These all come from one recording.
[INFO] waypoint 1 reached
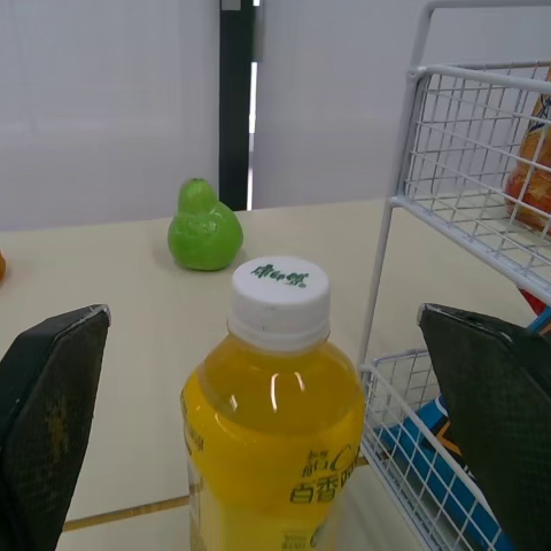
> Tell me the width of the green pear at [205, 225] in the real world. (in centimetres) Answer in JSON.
{"result_cm": 7.1}
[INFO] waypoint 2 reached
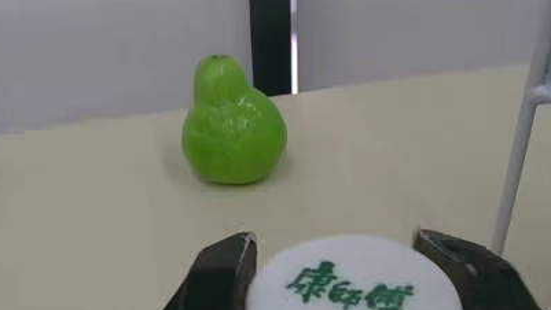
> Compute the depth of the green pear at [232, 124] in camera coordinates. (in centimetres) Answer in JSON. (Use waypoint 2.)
{"result_cm": 36.1}
